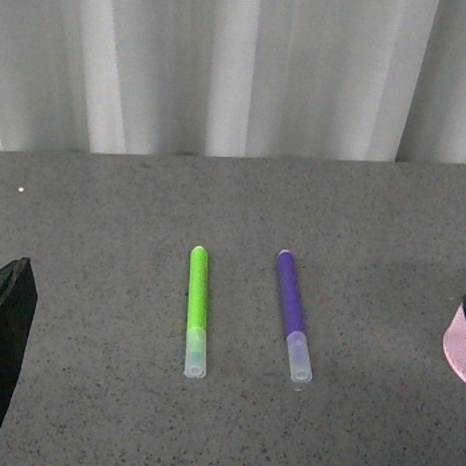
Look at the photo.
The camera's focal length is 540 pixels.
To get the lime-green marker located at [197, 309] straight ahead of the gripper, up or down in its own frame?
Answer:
Down.
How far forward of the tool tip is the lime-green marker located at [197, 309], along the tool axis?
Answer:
24.3 centimeters.
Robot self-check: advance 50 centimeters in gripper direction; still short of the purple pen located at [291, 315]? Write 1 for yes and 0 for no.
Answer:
0
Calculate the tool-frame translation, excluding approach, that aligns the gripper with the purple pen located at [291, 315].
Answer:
Right: 6.9 centimeters, down: 25.2 centimeters.
